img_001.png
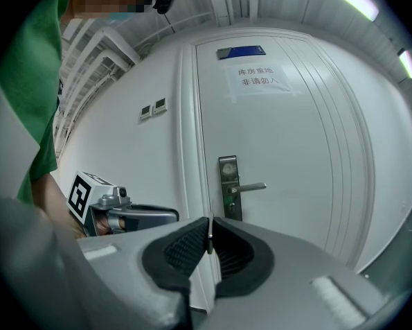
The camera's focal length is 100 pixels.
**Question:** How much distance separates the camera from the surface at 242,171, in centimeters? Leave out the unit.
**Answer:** 39.7

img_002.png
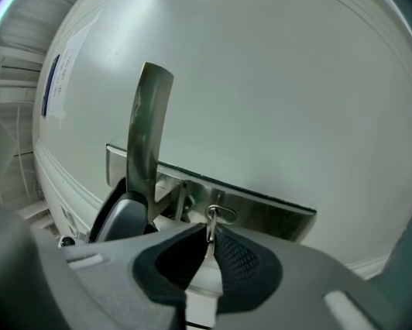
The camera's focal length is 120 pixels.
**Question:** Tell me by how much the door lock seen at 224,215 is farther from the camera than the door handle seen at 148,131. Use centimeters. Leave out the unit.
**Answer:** 4.4

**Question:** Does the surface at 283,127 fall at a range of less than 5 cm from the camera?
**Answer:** No.

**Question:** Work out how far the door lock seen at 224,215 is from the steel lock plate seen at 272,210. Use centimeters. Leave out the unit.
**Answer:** 6.0

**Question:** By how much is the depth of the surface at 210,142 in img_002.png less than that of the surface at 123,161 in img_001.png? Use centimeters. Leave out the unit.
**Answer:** 45.4

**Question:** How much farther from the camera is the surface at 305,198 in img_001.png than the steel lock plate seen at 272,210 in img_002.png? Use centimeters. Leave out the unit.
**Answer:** 19.0

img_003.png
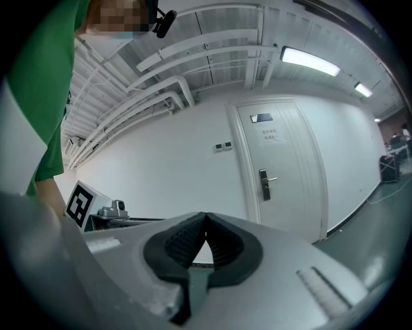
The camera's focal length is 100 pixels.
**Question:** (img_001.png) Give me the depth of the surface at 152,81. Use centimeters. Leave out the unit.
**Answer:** 57.0

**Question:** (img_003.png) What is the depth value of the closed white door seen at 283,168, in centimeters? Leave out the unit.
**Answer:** 92.5

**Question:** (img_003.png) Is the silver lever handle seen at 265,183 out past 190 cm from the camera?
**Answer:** No.

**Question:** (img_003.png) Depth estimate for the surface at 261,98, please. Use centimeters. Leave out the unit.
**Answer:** 109.4

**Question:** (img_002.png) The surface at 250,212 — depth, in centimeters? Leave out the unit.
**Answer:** 13.2

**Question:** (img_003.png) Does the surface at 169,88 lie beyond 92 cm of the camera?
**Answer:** Yes.

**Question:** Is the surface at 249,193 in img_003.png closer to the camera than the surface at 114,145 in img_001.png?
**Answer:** No.

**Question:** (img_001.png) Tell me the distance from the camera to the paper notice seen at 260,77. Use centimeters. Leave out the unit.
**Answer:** 38.7

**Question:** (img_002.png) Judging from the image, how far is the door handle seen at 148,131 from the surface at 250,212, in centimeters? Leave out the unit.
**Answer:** 14.0

